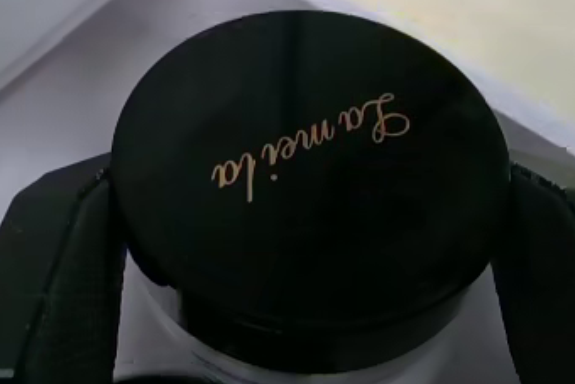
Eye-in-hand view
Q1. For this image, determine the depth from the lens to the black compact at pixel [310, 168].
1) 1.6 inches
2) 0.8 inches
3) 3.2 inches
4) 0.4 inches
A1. 3) 3.2 inches

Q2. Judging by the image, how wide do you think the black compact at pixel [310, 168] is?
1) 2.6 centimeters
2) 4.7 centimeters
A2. 2) 4.7 centimeters

